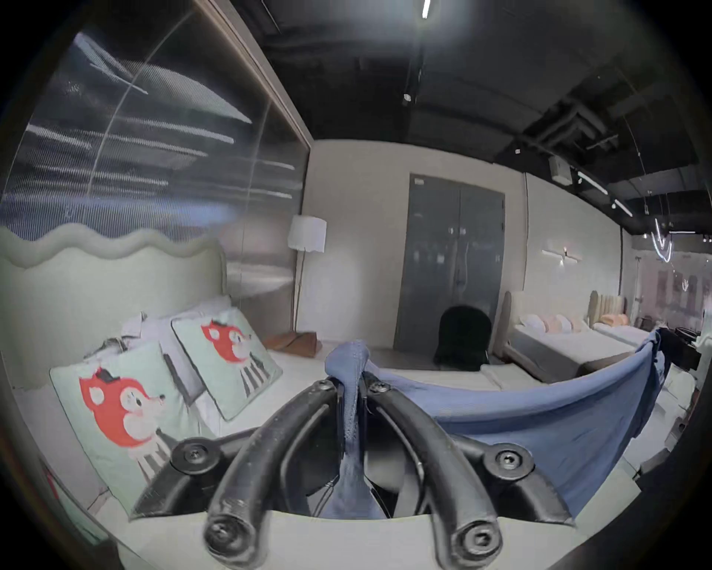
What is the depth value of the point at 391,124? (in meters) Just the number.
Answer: 2.40
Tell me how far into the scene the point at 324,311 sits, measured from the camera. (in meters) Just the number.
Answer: 2.70
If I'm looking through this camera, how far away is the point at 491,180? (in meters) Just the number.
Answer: 2.37
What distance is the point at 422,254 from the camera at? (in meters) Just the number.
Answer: 2.57
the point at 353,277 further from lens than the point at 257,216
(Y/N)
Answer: Y
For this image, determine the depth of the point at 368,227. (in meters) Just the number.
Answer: 2.58
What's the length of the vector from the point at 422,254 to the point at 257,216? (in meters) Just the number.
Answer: 1.94
